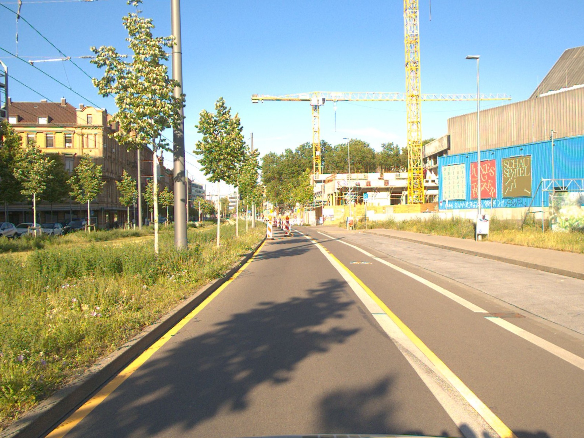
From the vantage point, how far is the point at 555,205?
2827 centimetres

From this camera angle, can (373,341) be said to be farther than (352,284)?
No

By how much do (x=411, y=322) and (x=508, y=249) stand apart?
45.3ft

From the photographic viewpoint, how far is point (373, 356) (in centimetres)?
660

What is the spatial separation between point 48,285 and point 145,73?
5.18m

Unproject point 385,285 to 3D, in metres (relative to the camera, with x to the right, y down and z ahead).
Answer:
(2.12, 1.44, 13.33)

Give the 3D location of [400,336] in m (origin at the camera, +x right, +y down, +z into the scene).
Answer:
(1.41, 1.46, 7.63)

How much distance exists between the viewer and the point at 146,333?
7.28 m

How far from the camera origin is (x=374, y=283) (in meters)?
13.8

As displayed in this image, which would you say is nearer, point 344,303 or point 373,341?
point 373,341

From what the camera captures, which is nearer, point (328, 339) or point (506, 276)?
point (328, 339)

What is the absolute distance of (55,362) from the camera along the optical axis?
5336 mm

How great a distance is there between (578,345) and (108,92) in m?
11.1

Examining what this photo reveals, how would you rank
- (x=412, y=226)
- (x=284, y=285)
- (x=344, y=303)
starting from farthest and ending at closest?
(x=412, y=226) → (x=284, y=285) → (x=344, y=303)

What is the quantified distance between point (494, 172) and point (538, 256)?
175 ft

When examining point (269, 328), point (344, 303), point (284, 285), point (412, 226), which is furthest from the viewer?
point (412, 226)

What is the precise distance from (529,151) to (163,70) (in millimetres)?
58589

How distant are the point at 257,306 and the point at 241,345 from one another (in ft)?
10.2

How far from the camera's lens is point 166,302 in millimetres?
9788

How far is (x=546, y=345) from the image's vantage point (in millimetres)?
7107

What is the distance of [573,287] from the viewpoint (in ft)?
39.8

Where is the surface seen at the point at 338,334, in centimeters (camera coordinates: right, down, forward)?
(62, 146, 781)

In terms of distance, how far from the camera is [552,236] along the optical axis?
22.9m
